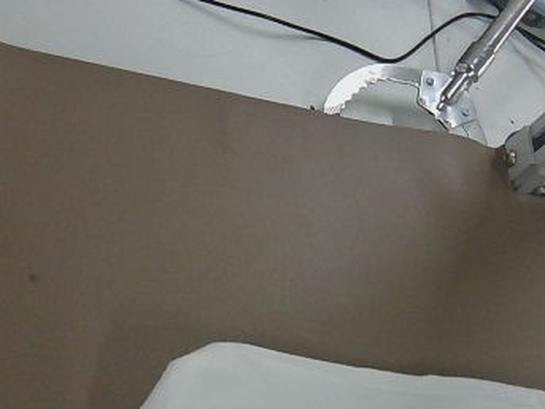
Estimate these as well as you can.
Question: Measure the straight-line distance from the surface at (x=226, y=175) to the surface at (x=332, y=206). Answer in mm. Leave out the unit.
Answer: 56

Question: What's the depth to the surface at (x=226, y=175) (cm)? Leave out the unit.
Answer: 36.1

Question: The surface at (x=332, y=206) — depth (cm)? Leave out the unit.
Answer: 37.4

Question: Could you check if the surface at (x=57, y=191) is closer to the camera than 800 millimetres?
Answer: Yes.

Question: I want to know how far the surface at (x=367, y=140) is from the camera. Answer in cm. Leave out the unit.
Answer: 40.2

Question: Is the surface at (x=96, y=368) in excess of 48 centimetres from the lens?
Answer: No.

